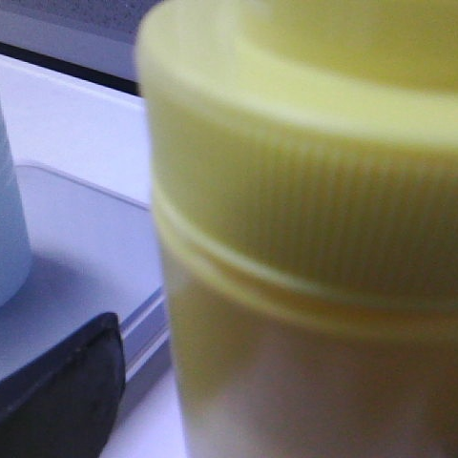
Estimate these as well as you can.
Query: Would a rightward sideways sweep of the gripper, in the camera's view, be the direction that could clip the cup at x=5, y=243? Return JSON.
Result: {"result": "no"}
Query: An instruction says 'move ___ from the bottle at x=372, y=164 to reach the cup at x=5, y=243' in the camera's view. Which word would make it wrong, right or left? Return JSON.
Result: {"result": "right"}
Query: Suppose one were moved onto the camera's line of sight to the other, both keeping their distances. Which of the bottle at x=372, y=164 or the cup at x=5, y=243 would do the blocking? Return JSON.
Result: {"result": "the bottle"}
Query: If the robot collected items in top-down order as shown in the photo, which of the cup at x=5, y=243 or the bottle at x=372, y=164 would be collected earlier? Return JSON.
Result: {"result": "the bottle"}
